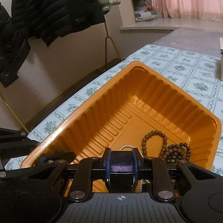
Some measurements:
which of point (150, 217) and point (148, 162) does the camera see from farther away point (148, 162)
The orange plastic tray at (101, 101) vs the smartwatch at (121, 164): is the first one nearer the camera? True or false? false
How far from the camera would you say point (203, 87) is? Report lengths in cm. 37.1 cm
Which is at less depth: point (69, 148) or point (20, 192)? point (20, 192)
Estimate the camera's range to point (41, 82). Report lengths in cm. 122.1 cm
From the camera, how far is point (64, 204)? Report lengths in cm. 5.1 cm
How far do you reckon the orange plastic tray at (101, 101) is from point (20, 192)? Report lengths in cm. 17.5 cm
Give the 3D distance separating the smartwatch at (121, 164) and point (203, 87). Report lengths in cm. 39.3 cm
